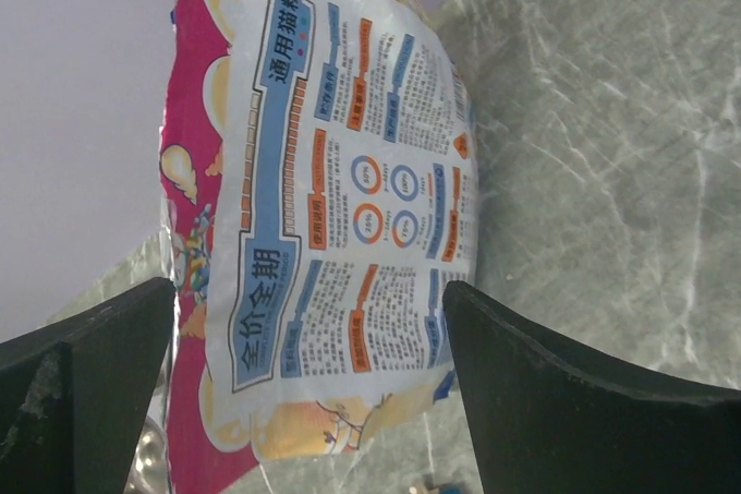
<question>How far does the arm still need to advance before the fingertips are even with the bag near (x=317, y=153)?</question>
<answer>Roughly 12.7 centimeters.</answer>
